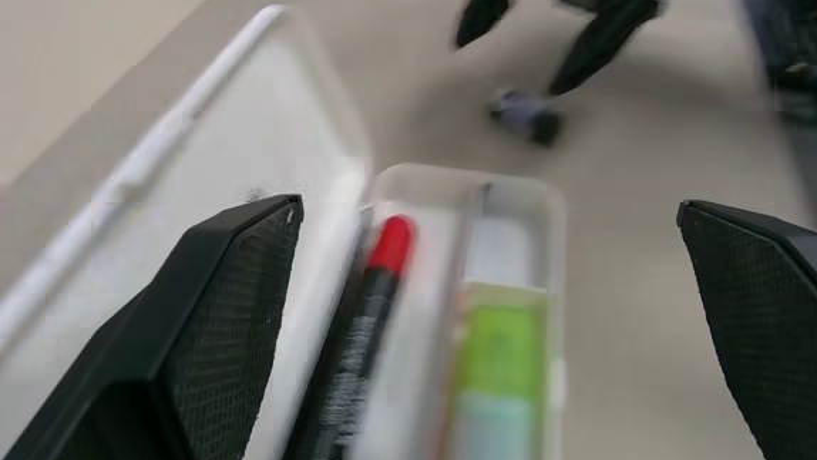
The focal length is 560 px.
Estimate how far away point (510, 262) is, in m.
0.232
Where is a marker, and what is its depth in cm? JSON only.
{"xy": [323, 432], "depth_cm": 18.1}
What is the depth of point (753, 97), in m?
0.327
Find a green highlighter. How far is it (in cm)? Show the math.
Location: (501, 368)
Endpoints: (455, 410), (539, 417)
Size in pixels = sqrt((539 - 455)^2 + (417 - 410)^2) = 84 px
Physical size: about 2.7 cm
Distance from the camera = focal length * physical size / size in pixels = 560 * 2.7 / 84 = 18.0 cm
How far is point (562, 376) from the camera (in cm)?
20.4
